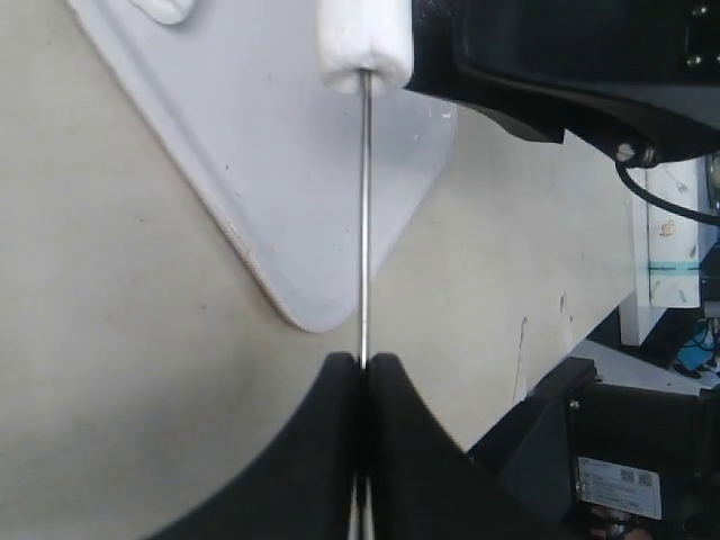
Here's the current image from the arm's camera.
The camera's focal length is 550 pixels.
Work out how far the white tray @ (282, 169) is from the camera's viewpoint. Measure in millimetres. Answer: 235 mm
Can you tell how far the point at (686, 497) is from the camera in millimetres? Answer: 407 mm
Does the point at (18, 446) or the point at (152, 366) sit farther from the camera? Answer: the point at (152, 366)
Find the depth of the point at (263, 143). Measure in millimetres. Answer: 227 mm
how far away is the point at (484, 405) from the camera in this shot
Measure in millimetres. Answer: 382 mm
